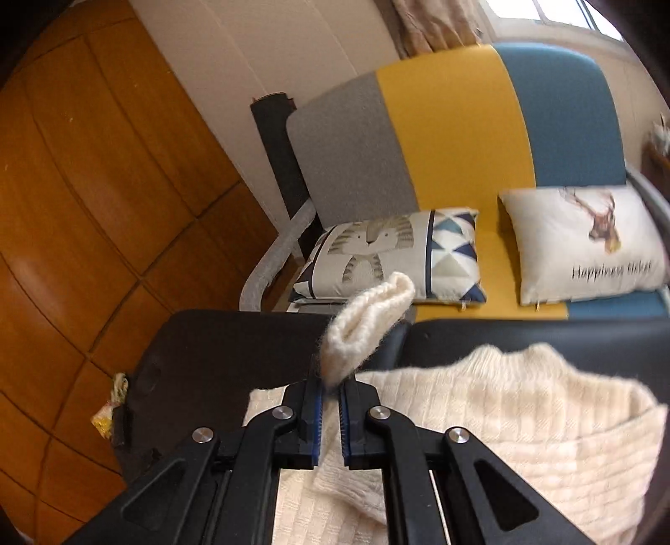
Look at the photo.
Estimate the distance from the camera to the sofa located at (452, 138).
21.1 in

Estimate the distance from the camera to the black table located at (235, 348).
19.5 in

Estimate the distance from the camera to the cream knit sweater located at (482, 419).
7.9 in

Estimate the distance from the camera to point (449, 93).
18.3 in

